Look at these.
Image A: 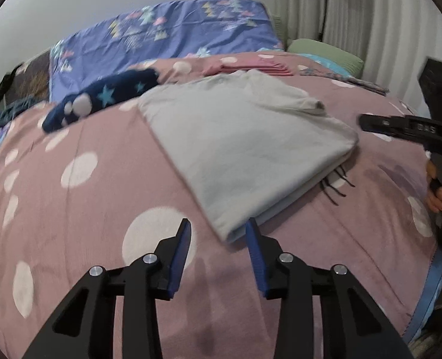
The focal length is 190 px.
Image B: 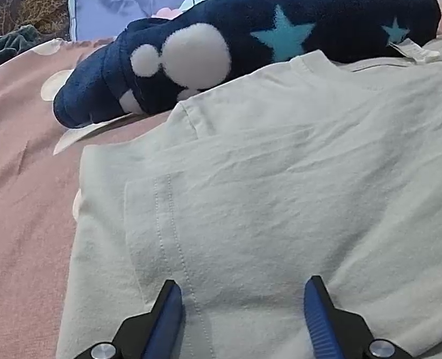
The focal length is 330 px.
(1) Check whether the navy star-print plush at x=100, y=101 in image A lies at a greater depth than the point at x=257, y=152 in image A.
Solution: Yes.
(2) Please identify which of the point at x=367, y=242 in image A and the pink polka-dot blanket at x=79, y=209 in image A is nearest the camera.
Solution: point at x=367, y=242 in image A
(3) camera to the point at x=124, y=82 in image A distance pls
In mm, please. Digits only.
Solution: 383
